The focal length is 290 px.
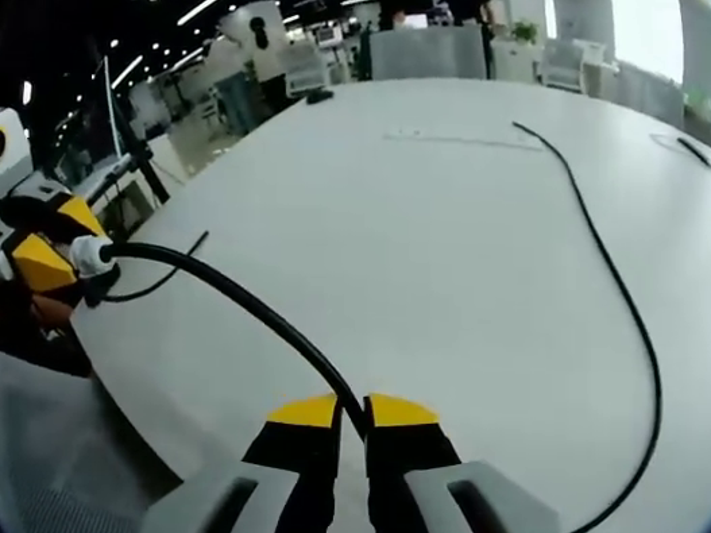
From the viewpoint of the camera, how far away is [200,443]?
18.1 cm

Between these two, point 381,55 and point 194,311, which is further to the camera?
point 381,55

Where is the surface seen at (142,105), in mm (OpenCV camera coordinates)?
(-3813, -2882, 3461)

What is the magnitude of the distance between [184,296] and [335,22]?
380.9 cm

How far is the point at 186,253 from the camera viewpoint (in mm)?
376

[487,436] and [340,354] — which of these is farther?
[340,354]

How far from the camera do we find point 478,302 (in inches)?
9.05

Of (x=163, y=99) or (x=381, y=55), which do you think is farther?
(x=163, y=99)

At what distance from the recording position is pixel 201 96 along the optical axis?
3.945 meters

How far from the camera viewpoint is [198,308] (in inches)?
11.44

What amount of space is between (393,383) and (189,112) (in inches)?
230.12

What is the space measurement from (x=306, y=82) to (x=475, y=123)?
2.596 metres

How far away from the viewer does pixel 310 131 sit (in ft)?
2.042

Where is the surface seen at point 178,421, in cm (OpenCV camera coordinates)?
(-15.8, 14.4, 19.6)

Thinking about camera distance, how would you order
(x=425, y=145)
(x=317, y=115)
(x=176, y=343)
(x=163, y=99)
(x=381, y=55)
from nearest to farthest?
(x=176, y=343) → (x=425, y=145) → (x=317, y=115) → (x=381, y=55) → (x=163, y=99)

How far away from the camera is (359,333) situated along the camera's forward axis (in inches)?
9.22

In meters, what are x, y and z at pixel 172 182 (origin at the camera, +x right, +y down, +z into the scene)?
(-1.308, -0.593, 1.677)

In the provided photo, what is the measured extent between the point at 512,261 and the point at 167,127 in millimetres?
5870

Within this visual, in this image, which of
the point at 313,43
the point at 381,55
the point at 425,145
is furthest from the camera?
the point at 313,43

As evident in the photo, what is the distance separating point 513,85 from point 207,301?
40.81 inches

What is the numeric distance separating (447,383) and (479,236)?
0.531ft

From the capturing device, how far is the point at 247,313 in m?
0.273

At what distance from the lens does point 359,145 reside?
0.501m
